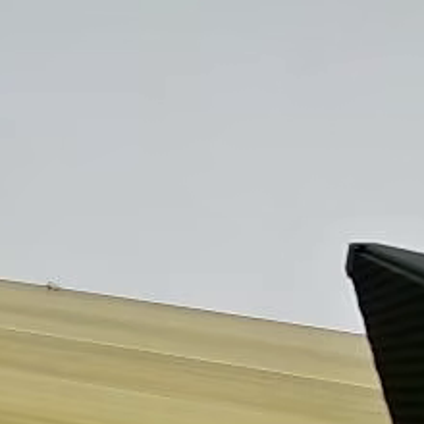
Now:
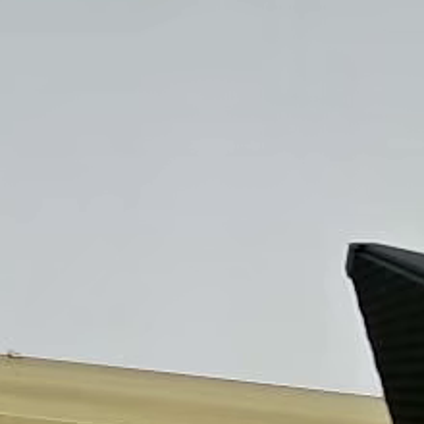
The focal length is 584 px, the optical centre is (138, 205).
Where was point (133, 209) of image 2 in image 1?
[174, 147]
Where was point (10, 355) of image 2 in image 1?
[51, 287]
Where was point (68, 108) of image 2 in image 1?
[112, 43]
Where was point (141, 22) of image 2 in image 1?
out of view
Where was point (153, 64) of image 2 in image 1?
out of view
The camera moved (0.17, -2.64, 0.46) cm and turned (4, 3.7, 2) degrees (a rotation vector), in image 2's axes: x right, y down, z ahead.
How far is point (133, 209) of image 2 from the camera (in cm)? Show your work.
In image 1: (174, 147)
Lens distortion: small
With the camera's turn undone = (174, 147) rotated by (-4, -3.7, -2) degrees = (135, 187)
Disparity in y = 187 - 209 = -22 px
Pixels from centre = 187 - 205 = -18 px
Depth = (focal length × move down - pixels from centre × move ahead) / disparity = (584 × (-2.64) - (-18) × 0.46) / (-22) = (-1541.76 - (-8.28)) / (-22) = -1533.48 / (-22) = 69.7 cm
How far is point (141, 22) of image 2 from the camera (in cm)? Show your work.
In image 1: out of view, so can't triangulate
Depth ≈ 67.5 cm
